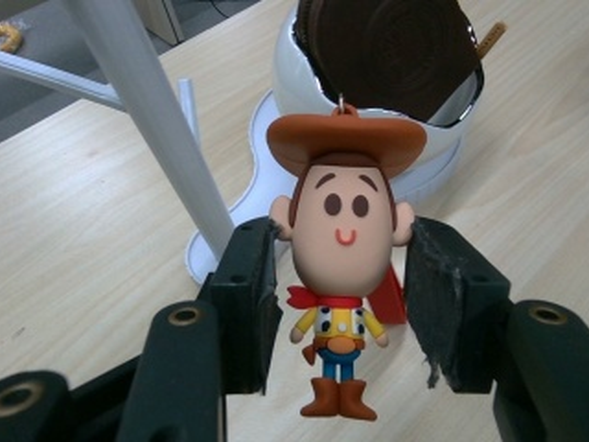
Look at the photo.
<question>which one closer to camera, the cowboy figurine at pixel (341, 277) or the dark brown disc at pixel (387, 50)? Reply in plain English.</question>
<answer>In the depth comparison of the cowboy figurine at pixel (341, 277) and the dark brown disc at pixel (387, 50), the closer one is the cowboy figurine.</answer>
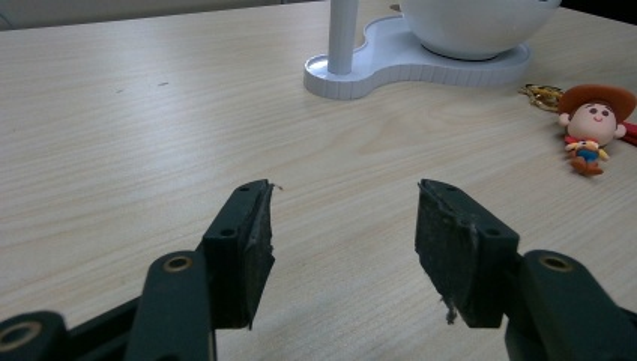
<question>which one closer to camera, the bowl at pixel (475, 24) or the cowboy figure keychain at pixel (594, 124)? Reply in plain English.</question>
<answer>In the depth comparison of the bowl at pixel (475, 24) and the cowboy figure keychain at pixel (594, 124), the closer one is the cowboy figure keychain.</answer>
